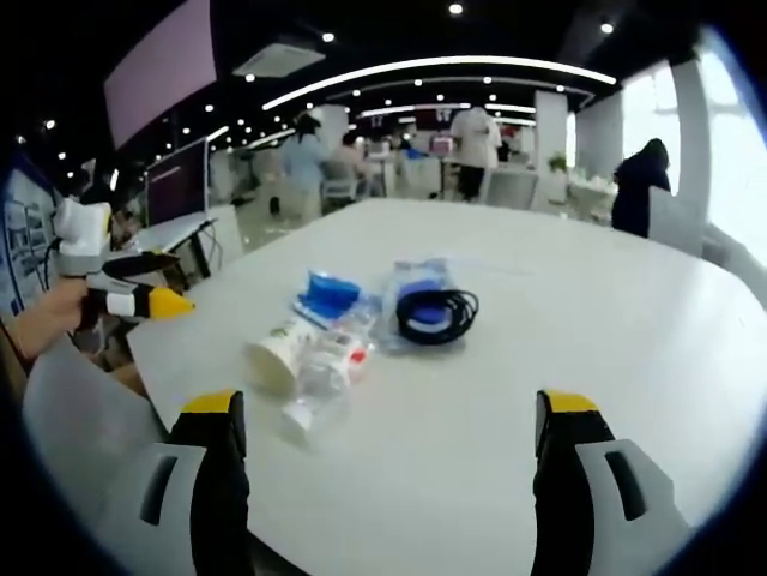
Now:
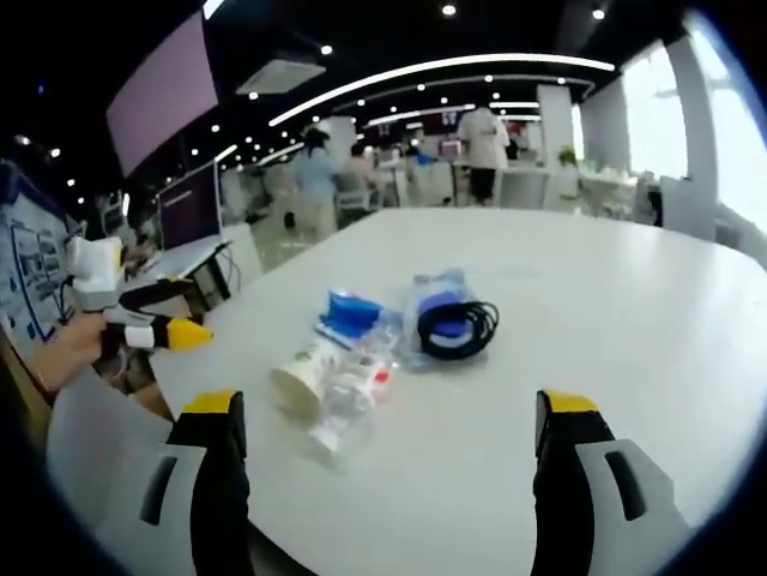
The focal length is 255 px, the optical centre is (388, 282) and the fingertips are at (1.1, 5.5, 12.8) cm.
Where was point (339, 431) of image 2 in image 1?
[313, 409]
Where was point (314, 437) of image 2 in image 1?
[287, 414]
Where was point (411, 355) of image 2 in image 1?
[388, 338]
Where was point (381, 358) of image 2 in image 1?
[358, 338]
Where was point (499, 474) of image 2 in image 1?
[479, 463]
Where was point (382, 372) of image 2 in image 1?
[359, 352]
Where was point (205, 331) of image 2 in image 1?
[186, 302]
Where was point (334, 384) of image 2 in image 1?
[310, 361]
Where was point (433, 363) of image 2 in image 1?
[410, 346]
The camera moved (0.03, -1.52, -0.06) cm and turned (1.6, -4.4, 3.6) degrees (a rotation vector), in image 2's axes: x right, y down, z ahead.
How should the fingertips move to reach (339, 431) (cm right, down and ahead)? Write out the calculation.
Match in image 1: (313, 409)
Lens distortion: too large to triangulate
Depth by eye ≈ 24.1 cm
Right of the camera ≈ -5.4 cm
Down from the camera ≈ 16.2 cm
From the fingertips = (right, down, depth) - fingertips = (-5.4, 16.2, 24.1) - (1.1, 5.5, 12.8) = (-6.5, 10.7, 11.3) cm
Between the fingers? no
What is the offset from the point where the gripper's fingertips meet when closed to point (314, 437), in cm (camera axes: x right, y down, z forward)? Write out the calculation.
Match in image 1: (287, 414)
Lens distortion: too large to triangulate
Depth by eye ≈ 19.8 cm
Right of the camera ≈ -6.9 cm
Down from the camera ≈ 14.4 cm
From the fingertips = (right, down, depth) - fingertips = (-6.9, 14.4, 19.8) - (1.1, 5.5, 12.8) = (-8.0, 8.9, 7.0) cm
Between the fingers? no
